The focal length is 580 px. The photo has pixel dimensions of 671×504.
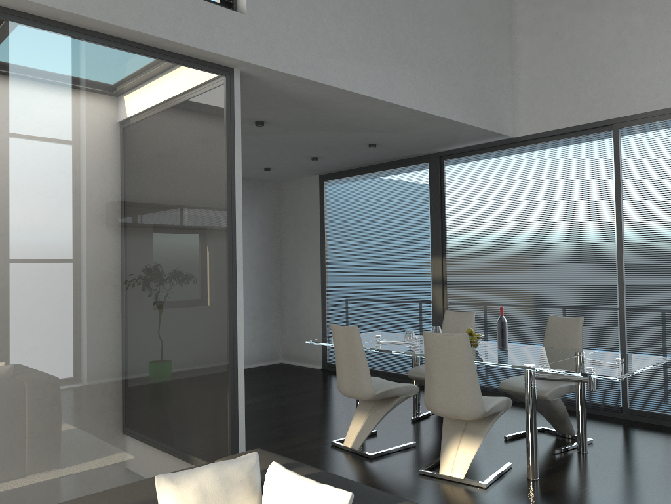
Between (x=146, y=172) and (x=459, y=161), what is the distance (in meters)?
4.04

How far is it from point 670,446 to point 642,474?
2.53 feet

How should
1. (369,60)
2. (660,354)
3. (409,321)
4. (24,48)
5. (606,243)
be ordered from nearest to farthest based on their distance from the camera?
(24,48) → (369,60) → (660,354) → (606,243) → (409,321)

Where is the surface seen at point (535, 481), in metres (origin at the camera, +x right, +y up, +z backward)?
(1.28, -1.47, -3.72)

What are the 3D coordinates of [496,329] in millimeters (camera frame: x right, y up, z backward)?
(1701, -821, -6146)

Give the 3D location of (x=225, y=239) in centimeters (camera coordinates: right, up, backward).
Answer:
(-70, 8, -371)

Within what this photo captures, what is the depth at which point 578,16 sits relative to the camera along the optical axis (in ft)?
18.1

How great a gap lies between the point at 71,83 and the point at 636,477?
414cm

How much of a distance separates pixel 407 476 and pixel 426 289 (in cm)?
315

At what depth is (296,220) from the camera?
849 centimetres

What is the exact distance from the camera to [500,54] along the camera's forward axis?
5.84 meters

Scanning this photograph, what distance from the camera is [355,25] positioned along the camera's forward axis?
4385 millimetres

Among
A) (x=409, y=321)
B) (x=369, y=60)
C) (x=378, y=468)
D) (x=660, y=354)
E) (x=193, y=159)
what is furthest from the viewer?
(x=409, y=321)

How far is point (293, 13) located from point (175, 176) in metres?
1.44

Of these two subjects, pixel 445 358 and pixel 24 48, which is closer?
pixel 24 48

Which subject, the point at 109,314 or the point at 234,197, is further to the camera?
the point at 234,197

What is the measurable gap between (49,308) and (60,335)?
0.51 ft

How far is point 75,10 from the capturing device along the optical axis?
116 inches

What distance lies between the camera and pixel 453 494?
11.6 feet

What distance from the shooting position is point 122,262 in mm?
3237

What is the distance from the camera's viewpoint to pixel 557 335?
187 inches

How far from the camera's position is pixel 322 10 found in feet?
13.6
